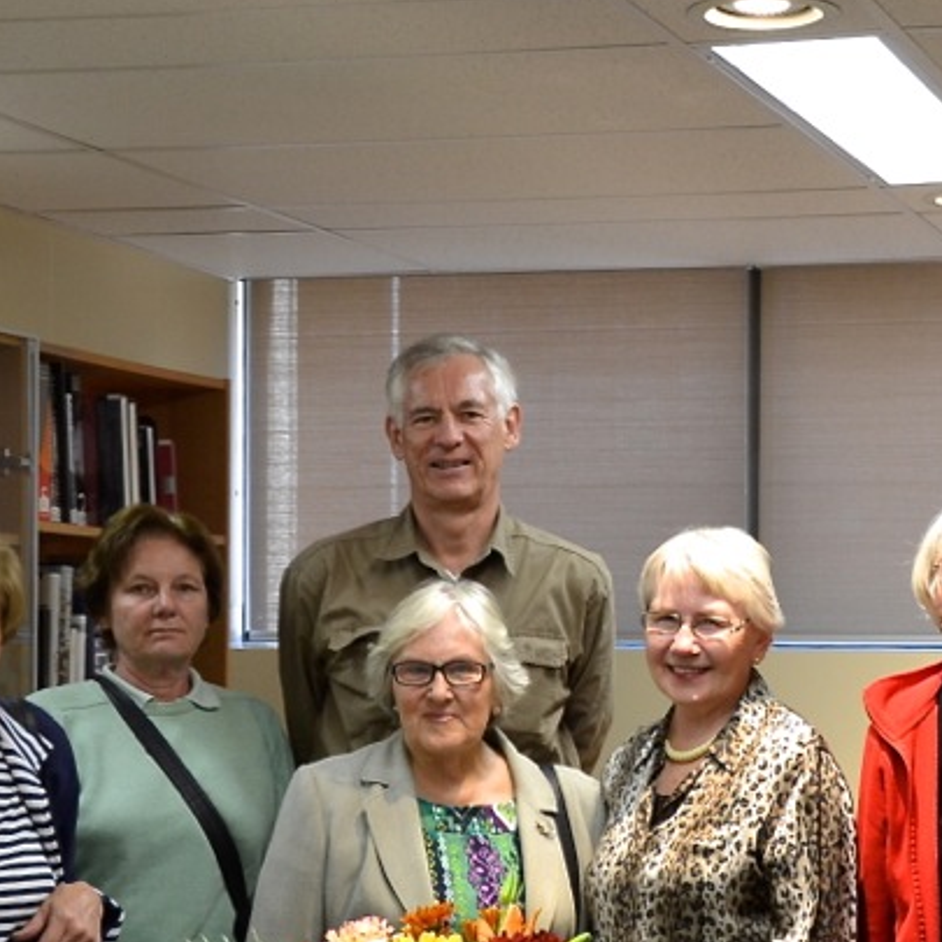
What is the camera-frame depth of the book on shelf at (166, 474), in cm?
524.6
